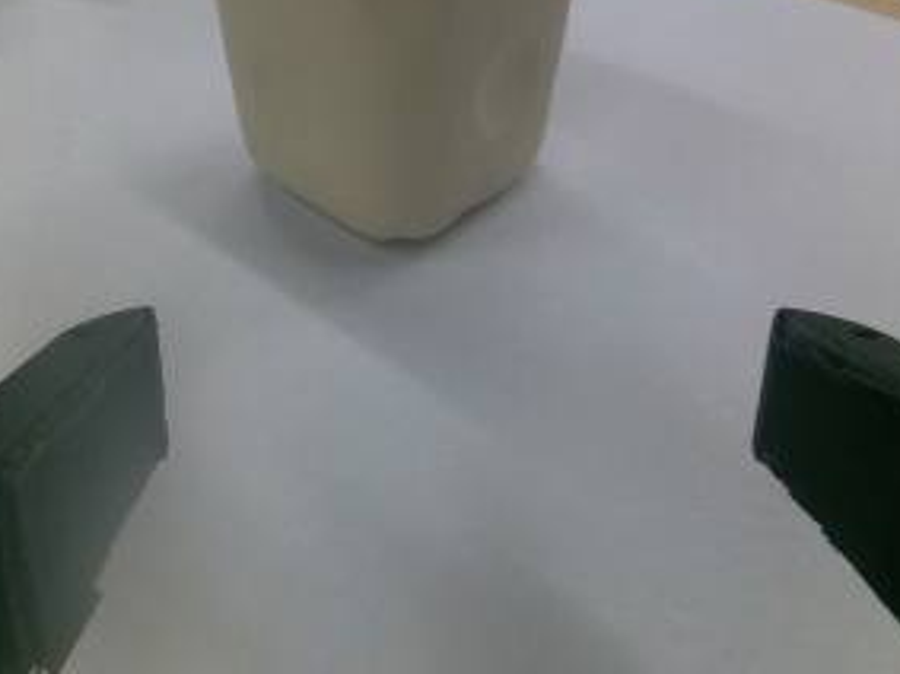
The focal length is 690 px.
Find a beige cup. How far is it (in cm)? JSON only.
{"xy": [395, 11], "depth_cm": 15.2}
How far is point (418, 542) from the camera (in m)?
0.145
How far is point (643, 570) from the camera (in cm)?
14.1
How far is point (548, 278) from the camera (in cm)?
20.2
